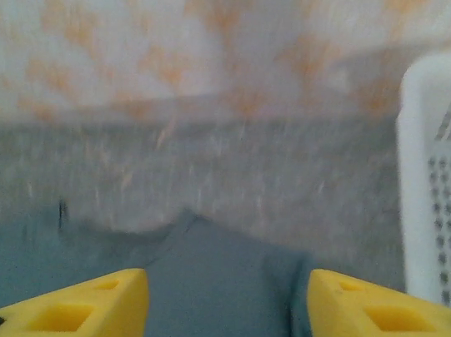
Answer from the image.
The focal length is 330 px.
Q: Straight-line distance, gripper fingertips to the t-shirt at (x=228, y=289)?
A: Approximately 24.1cm.
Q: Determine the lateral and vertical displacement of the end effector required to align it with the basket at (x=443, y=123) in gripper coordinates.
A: Move 20.7cm right and 3.0cm down.
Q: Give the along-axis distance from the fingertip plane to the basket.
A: Roughly 22.7cm ahead of the tips.
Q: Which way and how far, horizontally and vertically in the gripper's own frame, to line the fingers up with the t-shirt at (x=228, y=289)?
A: Move the gripper 0.1cm right and 17.8cm down.
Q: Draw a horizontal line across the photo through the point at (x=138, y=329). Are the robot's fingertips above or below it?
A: The robot's fingertips appear above the point at (x=138, y=329) in the photo.
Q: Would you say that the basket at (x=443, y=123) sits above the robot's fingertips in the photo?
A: Yes.
